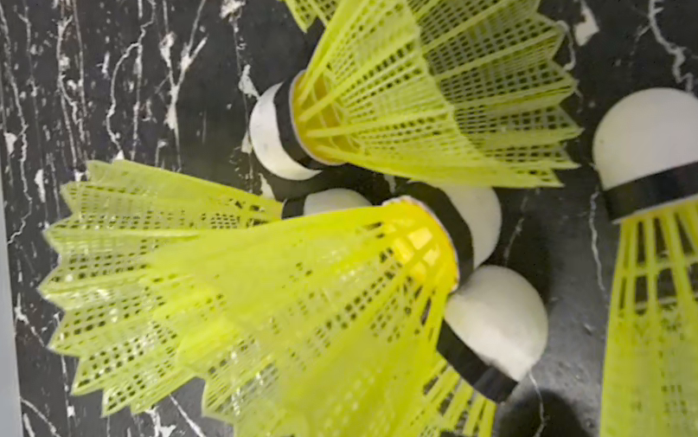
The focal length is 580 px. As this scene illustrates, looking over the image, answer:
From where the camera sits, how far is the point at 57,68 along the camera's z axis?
0.684ft

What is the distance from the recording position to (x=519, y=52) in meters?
0.143

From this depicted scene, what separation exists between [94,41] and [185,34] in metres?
0.039

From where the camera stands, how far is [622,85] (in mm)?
136

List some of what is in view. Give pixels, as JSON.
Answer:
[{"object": "shuttlecock", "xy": [332, 327]}]

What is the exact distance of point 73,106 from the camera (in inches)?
8.22

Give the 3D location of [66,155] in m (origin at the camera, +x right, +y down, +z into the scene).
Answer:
(-0.102, -0.023, 0.214)

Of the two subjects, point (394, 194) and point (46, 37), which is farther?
point (46, 37)

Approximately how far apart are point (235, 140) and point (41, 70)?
85 mm

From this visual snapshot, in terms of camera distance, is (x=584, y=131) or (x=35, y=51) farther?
(x=35, y=51)

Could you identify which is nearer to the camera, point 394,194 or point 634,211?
point 634,211

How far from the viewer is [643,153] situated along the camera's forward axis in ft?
0.381

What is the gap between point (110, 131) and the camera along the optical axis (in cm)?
20.4

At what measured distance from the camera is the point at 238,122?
182 mm

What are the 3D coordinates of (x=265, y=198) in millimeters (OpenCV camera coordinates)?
(-25, -7, 181)

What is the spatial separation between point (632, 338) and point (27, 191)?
8.25 inches

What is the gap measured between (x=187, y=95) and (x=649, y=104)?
13.6cm

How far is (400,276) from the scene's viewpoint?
13.8cm
